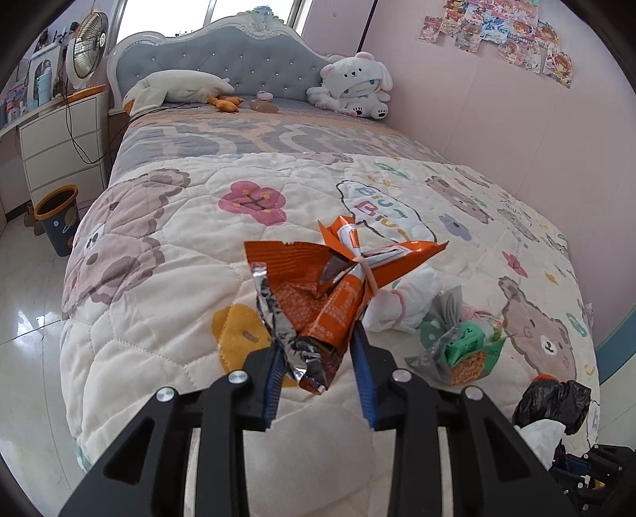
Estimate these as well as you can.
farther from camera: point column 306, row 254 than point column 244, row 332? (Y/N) N.
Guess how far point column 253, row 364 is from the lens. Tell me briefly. Depth: 8.9 cm.
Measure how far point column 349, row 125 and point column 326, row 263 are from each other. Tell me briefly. I'd say 140.5 cm.
